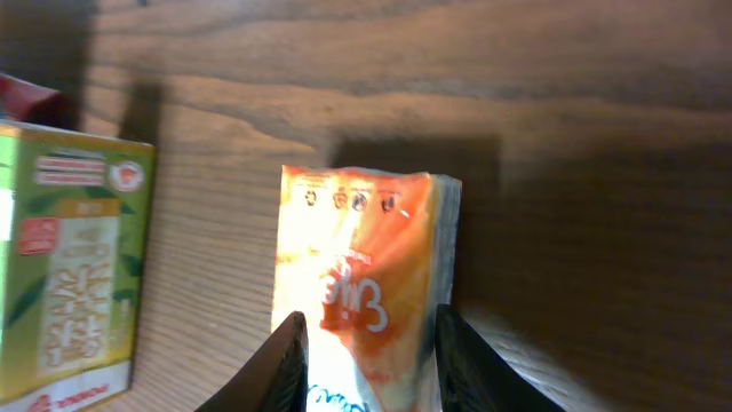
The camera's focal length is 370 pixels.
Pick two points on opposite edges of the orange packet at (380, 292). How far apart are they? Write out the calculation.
True span: about 4.8 cm
Edges: (274, 285), (449, 298)
Span in the image = sqrt((449 - 274)^2 + (298 - 285)^2) = 175 px
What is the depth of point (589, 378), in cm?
9.4
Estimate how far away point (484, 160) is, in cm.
10.7
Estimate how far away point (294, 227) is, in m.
0.100
